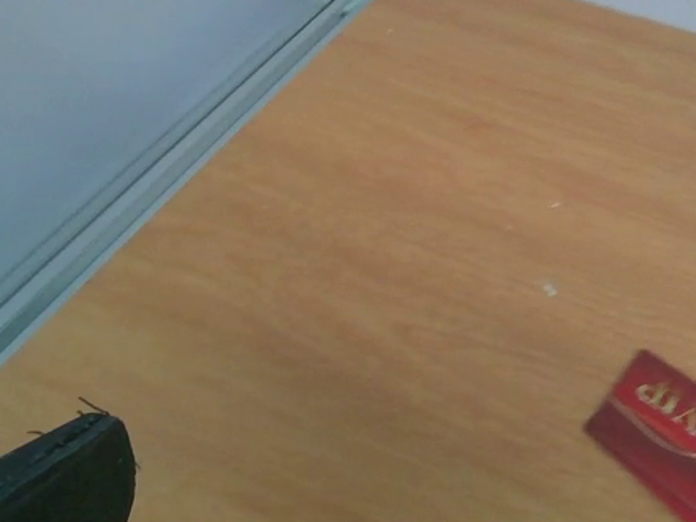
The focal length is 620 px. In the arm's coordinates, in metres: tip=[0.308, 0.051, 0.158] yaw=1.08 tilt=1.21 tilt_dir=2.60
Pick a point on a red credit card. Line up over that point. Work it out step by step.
Red credit card: pixel (660, 419)
Where the gripper would land: below the picture
Offset right in the picture ≈ 0.121 m
Offset up in the picture ≈ 0.085 m
Picture right, in the arm's axes = (cos(yaw), sin(yaw)) = (cos(1.08), sin(1.08)) = (0.471, 0.882)
Picture up, in the arm's axes = (-sin(yaw), cos(yaw)) = (-0.882, 0.471)
Move = offset right × picture right + offset up × picture up = 0.121 × (0.471, 0.882) + 0.085 × (-0.882, 0.471) = (-0.018, 0.147) m
Target = tip + move = (0.308, 0.051) + (-0.018, 0.147) = (0.290, 0.198) m
Distance to move = √((-0.018)² + 0.147²) = 0.148 m
Lined up to begin with (within 0.02 m)? 0.148 ≥ 0.02, so no
